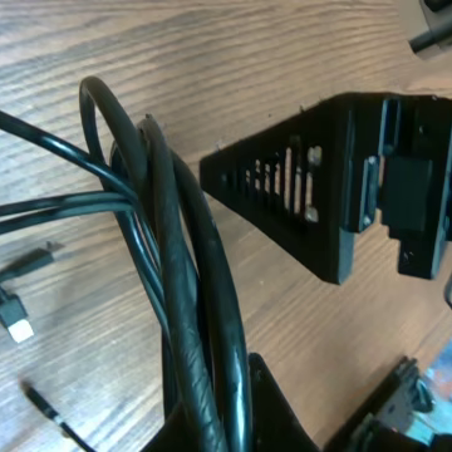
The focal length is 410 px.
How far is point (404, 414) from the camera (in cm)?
54.3
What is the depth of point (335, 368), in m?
0.494
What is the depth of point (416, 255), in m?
0.148
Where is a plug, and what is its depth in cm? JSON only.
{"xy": [10, 312], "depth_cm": 26.6}
